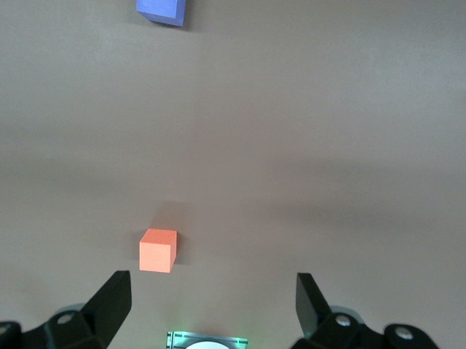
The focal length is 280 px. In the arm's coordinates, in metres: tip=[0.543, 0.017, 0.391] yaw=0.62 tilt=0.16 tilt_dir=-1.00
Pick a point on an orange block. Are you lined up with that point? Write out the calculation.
Orange block: pixel (157, 243)
Where the gripper would land: (228, 151)
Error right in the image ≈ -0.138 m
Error up in the image ≈ -0.171 m
Image right, in the arm's axes = (cos(yaw), sin(yaw)) = (cos(0.62), sin(0.62)) = (0.814, 0.581)
Image up, in the arm's axes = (-sin(yaw), cos(yaw)) = (-0.581, 0.814)
Move = error right · image right + error up · image up = -0.138 · (0.814, 0.581) + (-0.171) · (-0.581, 0.814) = (-0.013, -0.219) m
Goal = tip + move = (0.543, 0.017) + (-0.013, -0.219) = (0.530, -0.202) m
Length of the move = √((-0.013)² + (-0.219)²) = 0.219 m
Lined up (within 0.02 m)? 0.219 ≥ 0.02, so no
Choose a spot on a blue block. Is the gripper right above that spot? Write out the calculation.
Blue block: pixel (164, 11)
Where the gripper would land: (228, 151)
Error right in the image ≈ -0.092 m
Error up in the image ≈ 0.226 m
Image right, in the arm's axes = (cos(yaw), sin(yaw)) = (cos(0.62), sin(0.62)) = (0.814, 0.581)
Image up, in the arm's axes = (-sin(yaw), cos(yaw)) = (-0.581, 0.814)
Move = error right · image right + error up · image up = -0.092 · (0.814, 0.581) + 0.226 · (-0.581, 0.814) = (-0.206, 0.131) m
Goal = tip + move = (0.543, 0.017) + (-0.206, 0.131) = (0.337, 0.148) m
Length of the move = √((-0.206)² + 0.131²) = 0.244 m
Lined up (within 0.02 m)? 0.244 ≥ 0.02, so no
